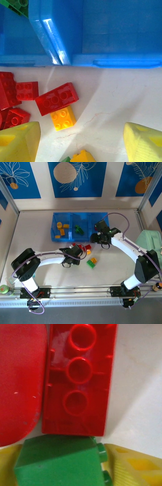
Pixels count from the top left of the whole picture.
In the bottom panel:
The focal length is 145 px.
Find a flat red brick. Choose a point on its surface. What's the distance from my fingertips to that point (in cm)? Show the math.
Where the fingertips would meet: pixel (63, 451), depth ≈ 9.4 cm
Flat red brick: pixel (81, 376), depth ≈ 7.0 cm
Ahead = object depth - fingertip depth = 7.0 - 9.4 = -2.4 cm
Right of the fingertips ≈ 0.8 cm
Down from the fingertips ≈ -4.5 cm
Distance = √(ahead² + right² + down²) = √((-2.4)² + 0.8² + (-4.5)²) = 5.2 cm
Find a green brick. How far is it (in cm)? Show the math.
Pixel: (55, 455)
Opposite edges: (17, 460), (100, 460)
Size in the image = 100 - 17 = 83 px
Actual size ≈ 3.9 cm
Distance = focal length × actual size / size in the image = 145 × 3.9 / 83 = 6.8 cm
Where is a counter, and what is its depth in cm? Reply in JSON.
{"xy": [148, 383], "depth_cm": 9.5}
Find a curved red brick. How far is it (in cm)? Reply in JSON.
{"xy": [16, 383], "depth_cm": 5.8}
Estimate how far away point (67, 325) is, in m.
0.07
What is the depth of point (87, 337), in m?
0.07
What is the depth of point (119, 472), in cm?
7.0
